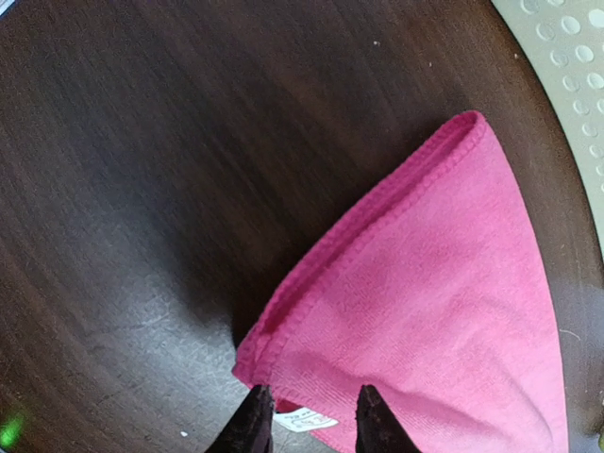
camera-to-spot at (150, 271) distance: 10.6 cm.
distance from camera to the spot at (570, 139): 13.7 cm.
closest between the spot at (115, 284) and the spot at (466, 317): The spot at (115, 284).
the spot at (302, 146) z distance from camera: 11.1 cm.
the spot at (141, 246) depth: 10.4 cm.
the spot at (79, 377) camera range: 10.6 cm.
